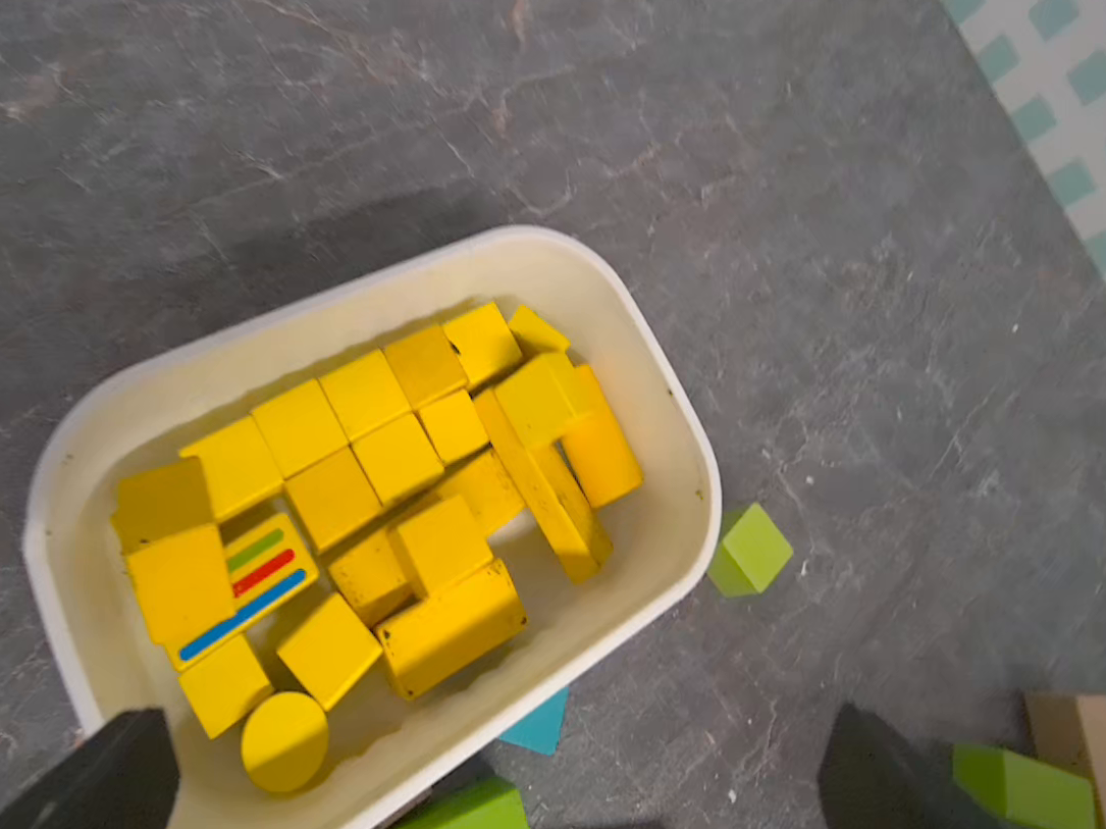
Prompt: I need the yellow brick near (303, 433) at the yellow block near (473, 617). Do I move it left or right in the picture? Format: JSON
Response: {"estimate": "right"}

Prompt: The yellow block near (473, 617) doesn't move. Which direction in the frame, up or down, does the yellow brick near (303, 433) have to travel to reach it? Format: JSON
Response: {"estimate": "down"}

